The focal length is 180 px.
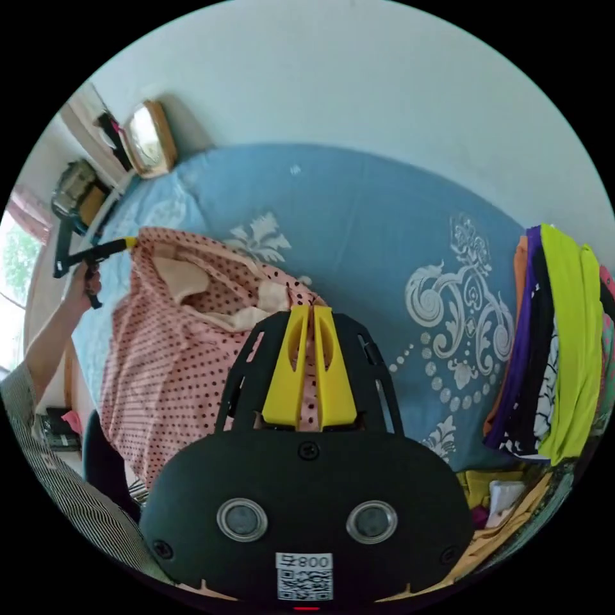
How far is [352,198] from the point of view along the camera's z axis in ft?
1.10

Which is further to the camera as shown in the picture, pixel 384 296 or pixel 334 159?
pixel 334 159

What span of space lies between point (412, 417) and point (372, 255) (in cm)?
28.4

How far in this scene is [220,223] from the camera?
375mm

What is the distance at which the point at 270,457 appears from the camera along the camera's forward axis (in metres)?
0.04

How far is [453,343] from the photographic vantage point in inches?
9.76

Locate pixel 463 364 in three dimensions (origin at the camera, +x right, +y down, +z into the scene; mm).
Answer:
(267, 90, 236)

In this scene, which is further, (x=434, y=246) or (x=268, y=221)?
(x=268, y=221)

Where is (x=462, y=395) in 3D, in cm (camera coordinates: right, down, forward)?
(26.3, 14.4, 22.2)

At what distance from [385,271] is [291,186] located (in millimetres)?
297

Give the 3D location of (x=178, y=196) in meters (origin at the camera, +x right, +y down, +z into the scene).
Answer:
(-0.462, -0.404, 0.452)

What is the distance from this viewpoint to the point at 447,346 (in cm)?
24.9

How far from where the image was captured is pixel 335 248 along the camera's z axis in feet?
1.04

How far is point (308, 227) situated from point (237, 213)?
0.619 ft

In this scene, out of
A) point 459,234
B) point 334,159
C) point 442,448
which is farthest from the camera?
point 334,159

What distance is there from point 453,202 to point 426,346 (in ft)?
1.21

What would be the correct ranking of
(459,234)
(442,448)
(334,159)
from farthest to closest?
1. (334,159)
2. (459,234)
3. (442,448)

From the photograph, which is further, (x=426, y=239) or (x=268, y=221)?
(x=268, y=221)

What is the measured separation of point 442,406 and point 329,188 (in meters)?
0.49

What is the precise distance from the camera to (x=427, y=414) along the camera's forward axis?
226 mm

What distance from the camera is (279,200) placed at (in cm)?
36.2

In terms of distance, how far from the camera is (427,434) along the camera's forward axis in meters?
0.22

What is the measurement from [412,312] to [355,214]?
0.725 feet
